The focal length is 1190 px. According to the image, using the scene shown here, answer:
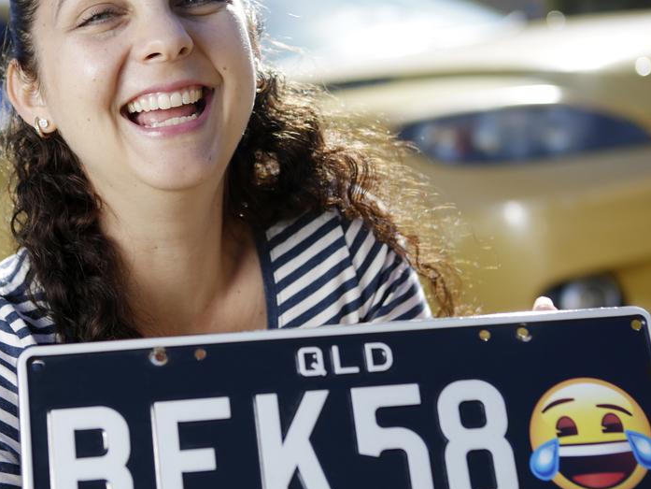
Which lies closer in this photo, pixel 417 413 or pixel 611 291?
pixel 417 413

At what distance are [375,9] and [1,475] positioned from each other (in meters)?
2.51

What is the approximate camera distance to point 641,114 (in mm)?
2769

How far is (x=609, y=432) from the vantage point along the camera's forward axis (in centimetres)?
119

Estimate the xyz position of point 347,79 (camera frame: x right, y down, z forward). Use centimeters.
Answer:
(5, -40, 290)

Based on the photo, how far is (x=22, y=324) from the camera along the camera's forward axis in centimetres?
140

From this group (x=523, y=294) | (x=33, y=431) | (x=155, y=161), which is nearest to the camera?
(x=33, y=431)

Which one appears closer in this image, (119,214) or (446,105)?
(119,214)

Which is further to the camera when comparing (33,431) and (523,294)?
(523,294)

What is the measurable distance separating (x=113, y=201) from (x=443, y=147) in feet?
3.85

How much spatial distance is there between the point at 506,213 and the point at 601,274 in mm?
257

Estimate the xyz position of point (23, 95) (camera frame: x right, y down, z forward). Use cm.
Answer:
(-44, -22, 170)

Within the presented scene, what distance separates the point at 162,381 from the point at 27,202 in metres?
0.62

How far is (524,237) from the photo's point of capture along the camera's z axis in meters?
2.53

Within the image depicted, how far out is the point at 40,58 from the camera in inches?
63.4

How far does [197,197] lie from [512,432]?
0.59 m

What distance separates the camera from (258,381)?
1167 mm

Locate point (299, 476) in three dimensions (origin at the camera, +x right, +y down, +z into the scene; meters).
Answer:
(-0.03, 0.22, 1.14)

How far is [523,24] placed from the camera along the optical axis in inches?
144

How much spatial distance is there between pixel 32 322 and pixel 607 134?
1641 millimetres

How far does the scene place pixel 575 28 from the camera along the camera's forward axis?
3.32 meters

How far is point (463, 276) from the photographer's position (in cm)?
207

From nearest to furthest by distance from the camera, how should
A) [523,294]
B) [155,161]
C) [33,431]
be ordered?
[33,431] < [155,161] < [523,294]
